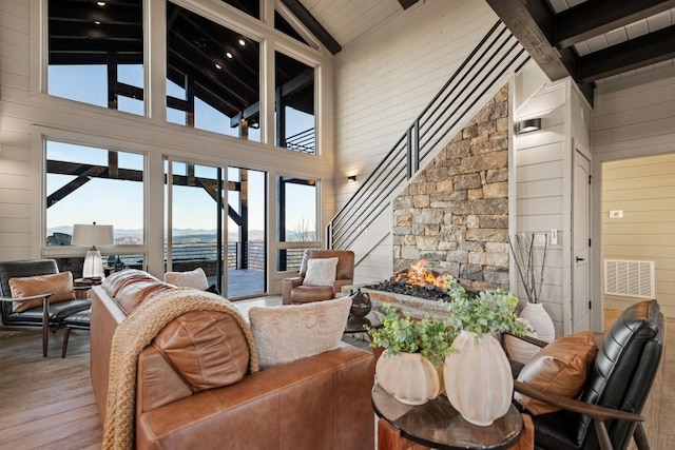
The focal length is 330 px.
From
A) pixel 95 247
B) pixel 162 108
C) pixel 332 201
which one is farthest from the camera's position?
pixel 332 201

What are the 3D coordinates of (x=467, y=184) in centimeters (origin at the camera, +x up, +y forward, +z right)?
(47, 385, 151)

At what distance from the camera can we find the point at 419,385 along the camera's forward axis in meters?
1.22

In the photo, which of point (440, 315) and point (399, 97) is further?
point (399, 97)

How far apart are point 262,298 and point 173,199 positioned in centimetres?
226

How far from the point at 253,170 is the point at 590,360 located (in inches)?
224

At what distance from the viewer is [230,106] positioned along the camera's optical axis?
6.07 metres

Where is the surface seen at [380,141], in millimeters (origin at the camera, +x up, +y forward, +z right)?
(1596, 6348, 818)

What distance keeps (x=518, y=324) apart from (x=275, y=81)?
6555 mm

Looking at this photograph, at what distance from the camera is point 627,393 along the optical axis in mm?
1273

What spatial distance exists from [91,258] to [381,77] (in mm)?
5522

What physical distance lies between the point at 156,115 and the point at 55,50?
52.1 inches

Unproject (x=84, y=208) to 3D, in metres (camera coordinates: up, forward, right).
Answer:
(0.23, 4.45, -3.39)

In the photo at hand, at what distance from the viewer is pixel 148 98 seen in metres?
4.95

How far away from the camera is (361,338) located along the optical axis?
3627mm

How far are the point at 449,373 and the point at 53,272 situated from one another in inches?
175

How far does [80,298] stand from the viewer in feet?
12.1

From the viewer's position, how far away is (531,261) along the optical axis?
3414 mm

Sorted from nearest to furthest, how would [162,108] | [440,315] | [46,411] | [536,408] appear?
[536,408] < [46,411] < [440,315] < [162,108]

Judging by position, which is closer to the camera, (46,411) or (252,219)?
(46,411)

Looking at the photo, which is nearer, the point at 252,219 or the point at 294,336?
the point at 294,336

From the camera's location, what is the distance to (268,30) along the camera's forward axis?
6.29 meters

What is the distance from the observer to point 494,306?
4.01 ft
